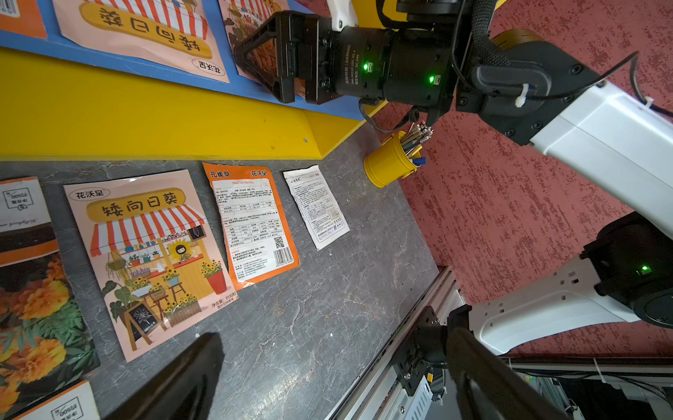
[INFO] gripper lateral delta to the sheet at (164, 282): 186 mm to the left
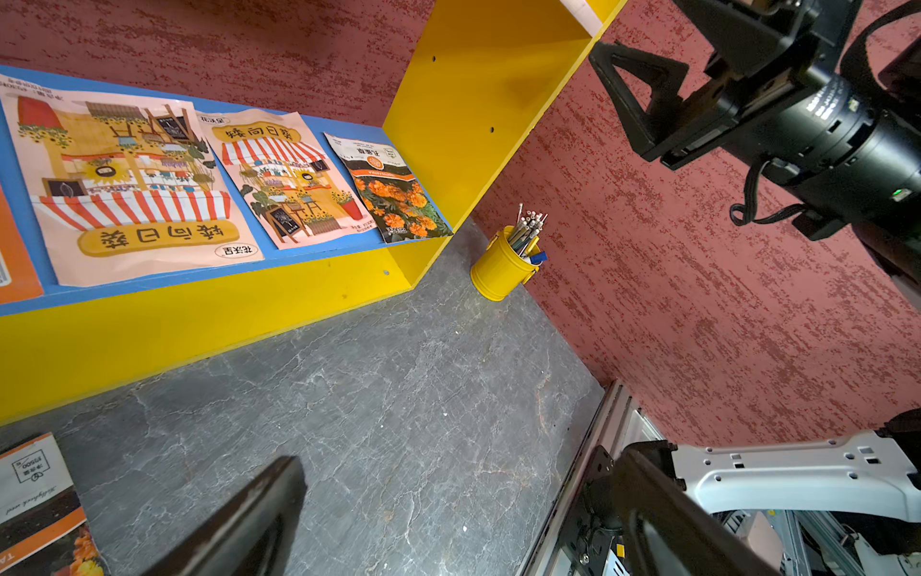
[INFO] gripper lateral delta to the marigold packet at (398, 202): 75 mm to the left
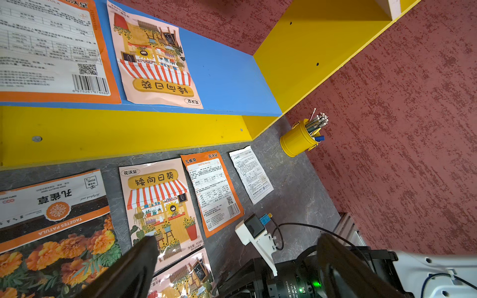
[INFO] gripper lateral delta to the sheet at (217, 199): 43 mm to the left
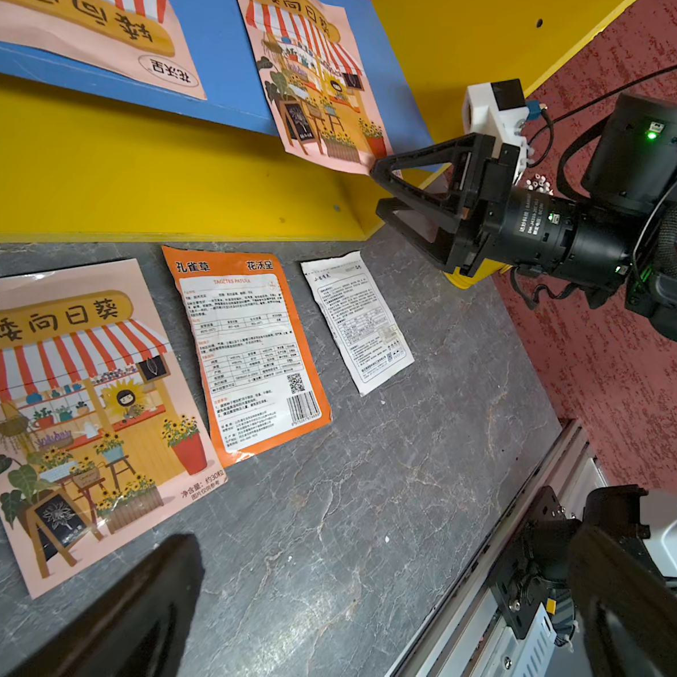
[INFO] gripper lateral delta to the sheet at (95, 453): 180 mm to the left
